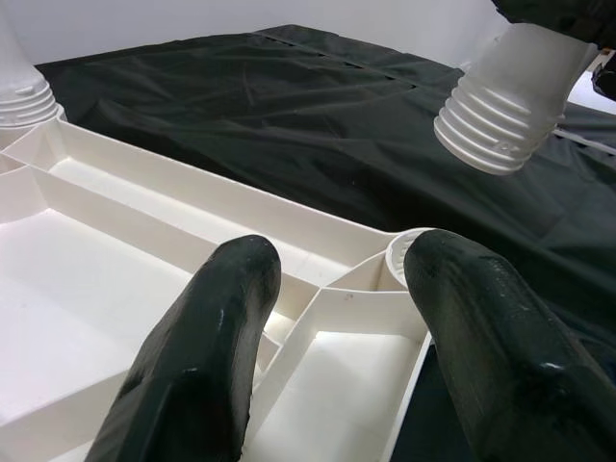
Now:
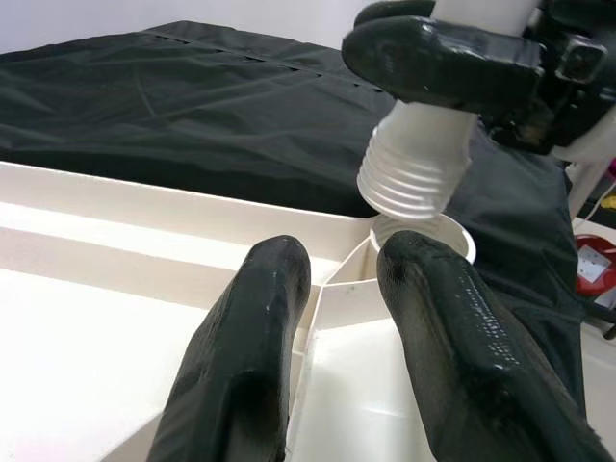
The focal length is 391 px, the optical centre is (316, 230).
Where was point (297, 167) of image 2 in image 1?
[378, 172]
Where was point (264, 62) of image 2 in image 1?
[362, 68]
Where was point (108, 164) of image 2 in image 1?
[209, 147]
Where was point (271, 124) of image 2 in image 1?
[360, 128]
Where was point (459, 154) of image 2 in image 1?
moved
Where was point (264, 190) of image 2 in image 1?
[342, 188]
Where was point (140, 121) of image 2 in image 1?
[241, 113]
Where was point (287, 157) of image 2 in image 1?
[369, 161]
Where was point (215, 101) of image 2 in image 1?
[310, 101]
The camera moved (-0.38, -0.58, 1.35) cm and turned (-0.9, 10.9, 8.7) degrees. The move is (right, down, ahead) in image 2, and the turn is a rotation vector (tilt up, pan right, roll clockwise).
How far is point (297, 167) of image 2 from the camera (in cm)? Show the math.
Match in image 1: (378, 172)
Lens distortion: small
With the camera's turn undone = (378, 172) rotated by (0.9, -10.9, -8.7) degrees = (294, 163)
Parallax in y = 163 - 167 = -4 px, too small to triangulate
Depth by eye ≈ 29.8 cm
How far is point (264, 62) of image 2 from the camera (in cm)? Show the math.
Match in image 1: (362, 68)
Lens distortion: small
With the camera's turn undone = (362, 68) rotated by (0.9, -10.9, -8.7) degrees = (262, 61)
Parallax in x = 262 - 264 = -2 px, too small to triangulate
Depth by eye ≈ 50.6 cm
